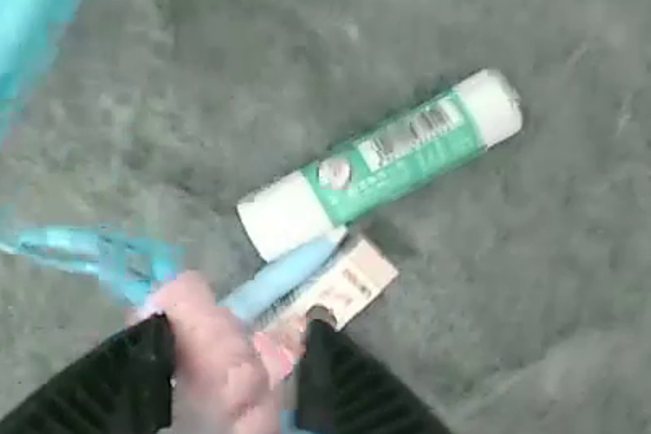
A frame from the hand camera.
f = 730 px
[request] What's the end-to-end length of the glue stick (m)? Roughly is fine. Tell me briefly.
[reply] About 0.09 m, I think.
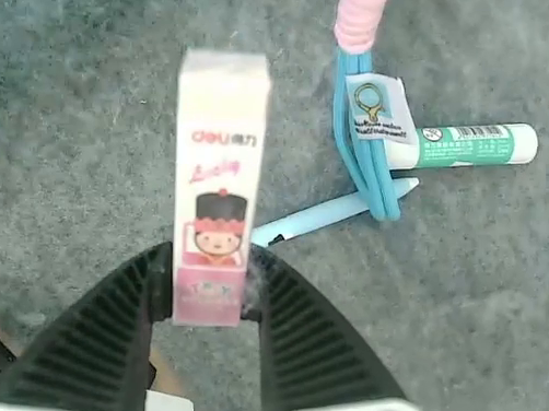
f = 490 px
[request] What's the end-to-end length of the green-and-white glue stick (m)? Roughly is fine. Tell me briefly.
[reply] About 0.08 m, I think.
